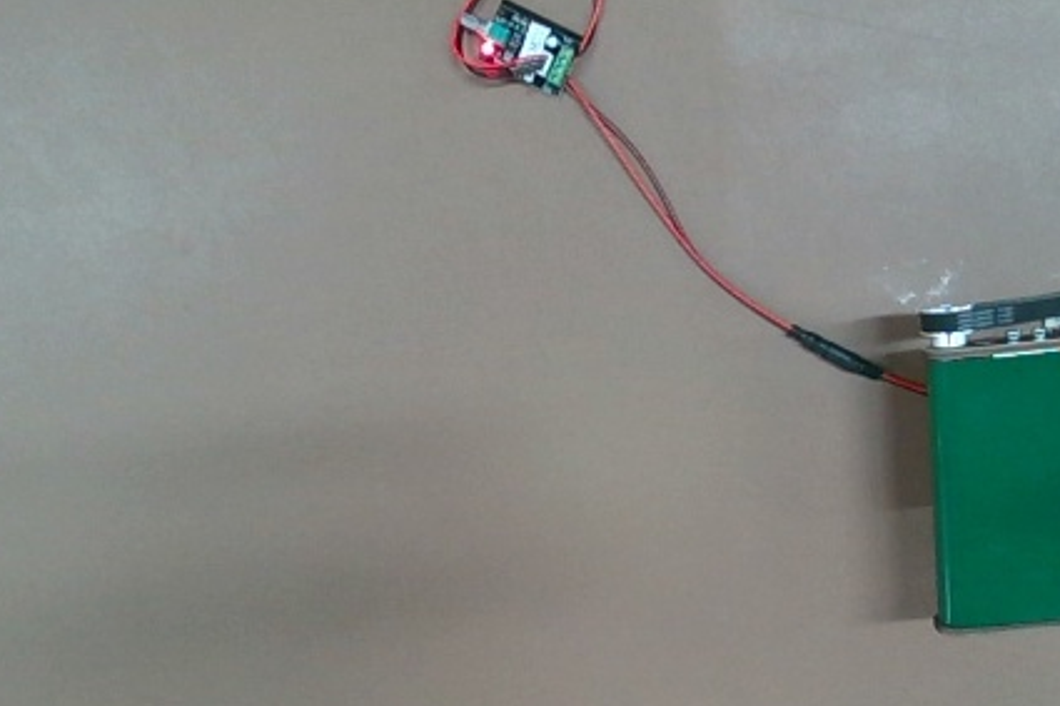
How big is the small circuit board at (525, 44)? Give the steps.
Real size ~ 5.0 cm
Opposite edges: (486, 25), (569, 67)
Size in pixels = sqrt((569 - 486)**2 + (67 - 25)**2) = 93 px
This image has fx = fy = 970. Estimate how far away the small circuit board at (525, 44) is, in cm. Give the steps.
Distance = focal length * real size / size in pixels = 970 * 5.0 / 93 = 52.2 cm
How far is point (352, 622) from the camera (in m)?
0.607
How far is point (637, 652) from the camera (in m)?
0.607
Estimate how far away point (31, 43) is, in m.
0.543
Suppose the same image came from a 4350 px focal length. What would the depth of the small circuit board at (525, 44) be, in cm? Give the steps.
Distance = focal length * real size / size in pixels = 4350 * 5.0 / 93 = 233.9 cm
